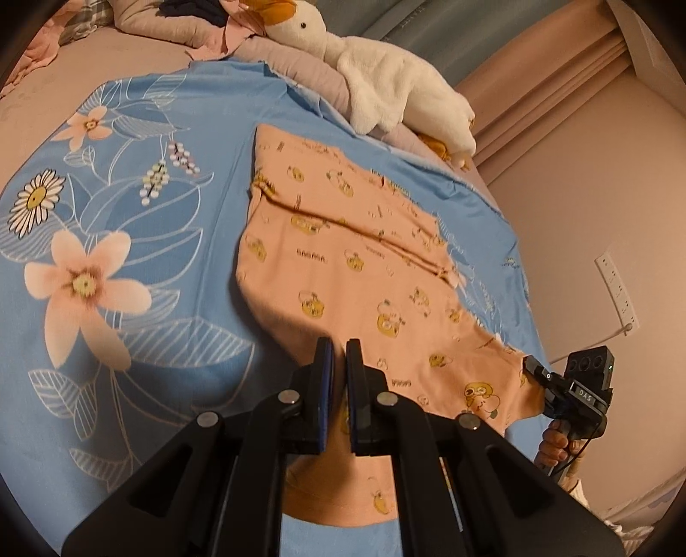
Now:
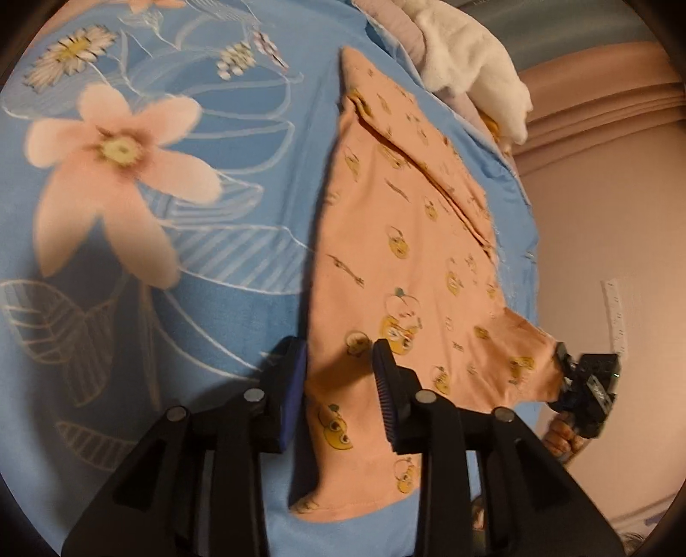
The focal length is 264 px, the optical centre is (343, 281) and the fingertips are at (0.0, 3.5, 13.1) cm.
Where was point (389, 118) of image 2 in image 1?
[300, 186]
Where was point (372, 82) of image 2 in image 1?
[282, 156]
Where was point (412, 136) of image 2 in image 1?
[332, 194]
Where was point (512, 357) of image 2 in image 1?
[468, 383]
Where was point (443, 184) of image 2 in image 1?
[371, 230]
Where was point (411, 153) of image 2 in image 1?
[325, 214]
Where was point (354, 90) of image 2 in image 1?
[258, 174]
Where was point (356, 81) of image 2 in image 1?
[261, 164]
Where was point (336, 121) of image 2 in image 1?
[246, 208]
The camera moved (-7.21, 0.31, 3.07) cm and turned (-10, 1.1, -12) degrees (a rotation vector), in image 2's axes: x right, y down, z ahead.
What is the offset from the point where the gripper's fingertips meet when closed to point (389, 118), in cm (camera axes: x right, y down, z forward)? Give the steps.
In image 1: (300, 186)
Lens distortion: too large to triangulate
Depth: about 23.1 cm
Right of the camera: about 4.7 cm
Down from the camera: about -16.8 cm
From the fingertips = (right, down, depth) - fingertips = (4.7, -16.8, 23.1) - (0.0, 3.5, 13.1) = (4.7, -20.3, 10.0) cm
Would closing now pinch that exact spot? no
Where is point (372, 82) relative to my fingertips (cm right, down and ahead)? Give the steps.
In image 1: (282, 156)
Lens distortion: too large to triangulate
Depth: about 22.5 cm
Right of the camera: about 3.1 cm
Down from the camera: about -21.6 cm
From the fingertips = (right, down, depth) - fingertips = (3.1, -21.6, 22.5) - (0.0, 3.5, 13.1) = (3.1, -25.1, 9.4) cm
Would closing now pinch that exact spot? no
